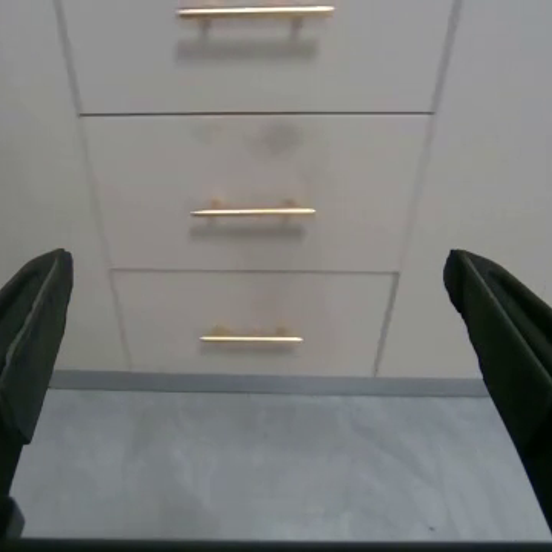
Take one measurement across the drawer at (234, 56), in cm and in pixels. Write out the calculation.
True size ≈ 39.9 cm
Endpoints: (71, 56), (440, 56)
Apparent size = 440 − 71 = 369 px
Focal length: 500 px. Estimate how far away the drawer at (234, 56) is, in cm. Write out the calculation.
Distance from the camera = focal length × true size ÷ apparent size = 500 × 39.9 ÷ 369 = 54.1 cm
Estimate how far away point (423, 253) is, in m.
0.69
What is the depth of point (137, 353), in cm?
84.2
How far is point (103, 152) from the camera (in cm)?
61.3
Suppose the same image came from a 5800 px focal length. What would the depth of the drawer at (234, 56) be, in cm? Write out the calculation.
Distance from the camera = focal length × true size ÷ apparent size = 5800 × 39.9 ÷ 369 = 627.2 cm
